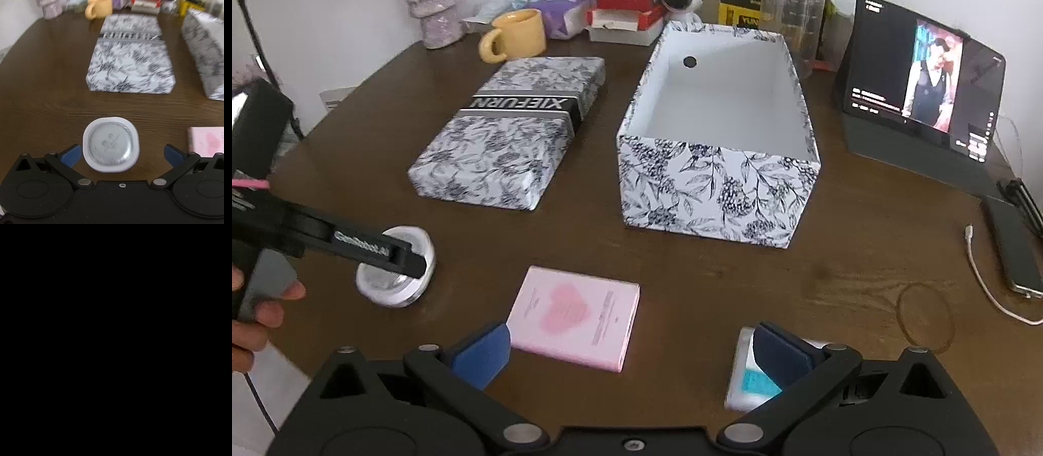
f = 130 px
Question: From the silver lid @ [111, 144], how far is the surface at [130, 119] in cm? Round it.
Answer: Around 7 cm.

Question: Tell me the distance from the camera to the surface at [38, 151]. Measure in cm. Round it.
Answer: It's roughly 21 cm from the lens.

Question: Estimate the distance from the camera to the silver lid @ [111, 144]. Measure in cm. Round it.
Answer: About 17 cm from the camera.

Question: I'd like the distance from the camera to the surface at [90, 115]. Measure in cm. Round it.
Answer: It's about 23 cm away.

